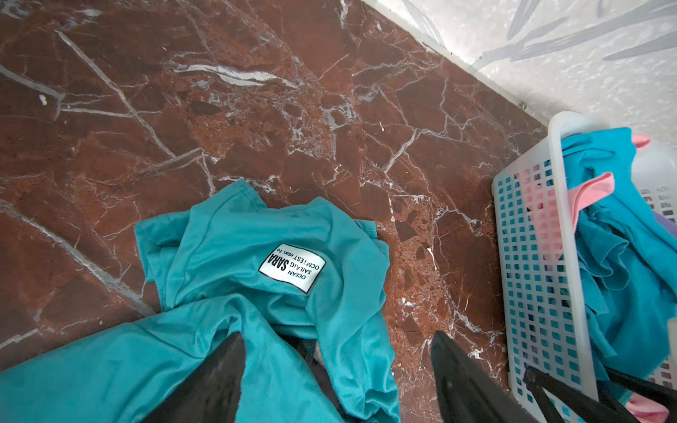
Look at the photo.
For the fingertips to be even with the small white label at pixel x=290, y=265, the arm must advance 10.0 cm.
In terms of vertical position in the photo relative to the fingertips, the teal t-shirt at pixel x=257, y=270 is further up.
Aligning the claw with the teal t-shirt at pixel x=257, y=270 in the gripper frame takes 6.5 cm to the left and 4.5 cm down.
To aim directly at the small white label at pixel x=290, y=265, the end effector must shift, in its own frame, down.
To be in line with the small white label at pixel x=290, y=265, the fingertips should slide 3.8 cm to the left.
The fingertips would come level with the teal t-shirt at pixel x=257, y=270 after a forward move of 9.8 cm.
